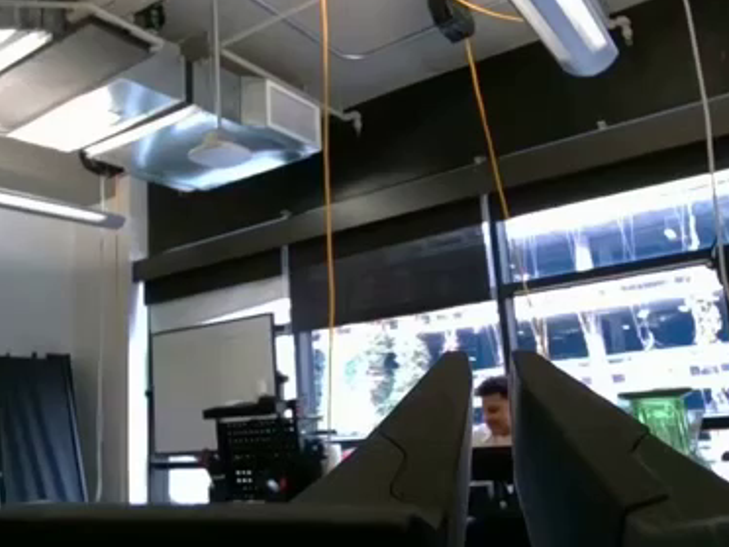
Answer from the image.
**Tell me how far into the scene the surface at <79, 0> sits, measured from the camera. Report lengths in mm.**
approximately 2418mm

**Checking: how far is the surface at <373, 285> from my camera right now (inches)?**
approximately 146.0in

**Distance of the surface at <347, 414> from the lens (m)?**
approximately 3.696m

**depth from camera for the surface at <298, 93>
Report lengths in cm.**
approximately 352.8cm

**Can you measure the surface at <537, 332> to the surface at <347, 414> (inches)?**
approximately 47.0in

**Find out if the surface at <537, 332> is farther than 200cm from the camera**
yep

